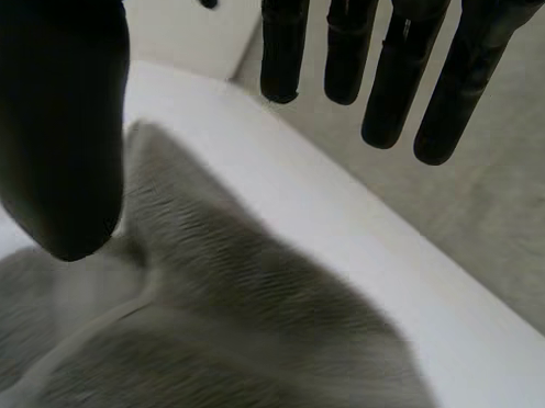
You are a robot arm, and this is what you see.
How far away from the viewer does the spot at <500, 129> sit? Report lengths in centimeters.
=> About 65 centimeters
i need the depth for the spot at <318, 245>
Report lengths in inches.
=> About 21 inches
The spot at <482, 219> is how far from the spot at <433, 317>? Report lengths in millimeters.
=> About 244 millimeters
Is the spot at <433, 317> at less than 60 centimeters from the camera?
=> Yes
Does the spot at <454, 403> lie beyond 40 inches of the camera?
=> No
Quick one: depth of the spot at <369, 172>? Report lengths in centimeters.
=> About 80 centimeters
